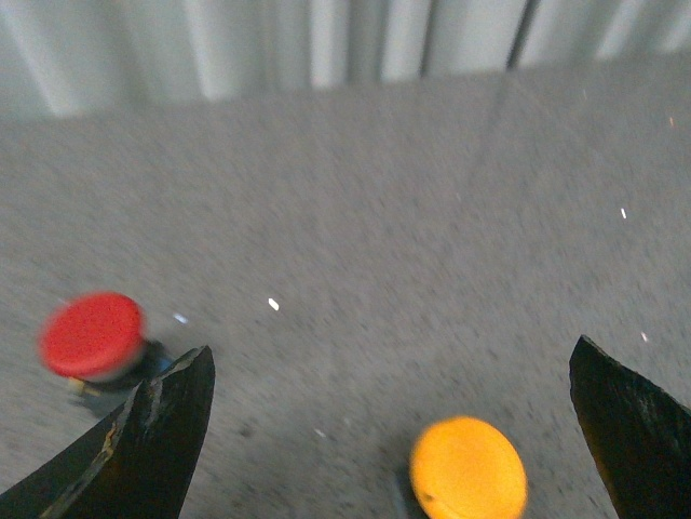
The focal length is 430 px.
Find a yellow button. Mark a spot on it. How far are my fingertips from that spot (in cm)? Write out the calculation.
Where the fingertips would meet: at (382, 356), depth ≈ 10.2 cm
Yellow button: at (466, 469), depth ≈ 13.5 cm
Forward = object depth - fingertip depth = 13.5 - 10.2 = 3.3 cm
Right of the fingertips ≈ 2.9 cm
Down from the fingertips ≈ 4.3 cm
Distance = √(forward² + right² + down²) = √(3.3² + 2.9² + 4.3²) = 6.1 cm
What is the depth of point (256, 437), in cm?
21.5
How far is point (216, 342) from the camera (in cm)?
24.9
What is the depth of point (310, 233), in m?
0.31
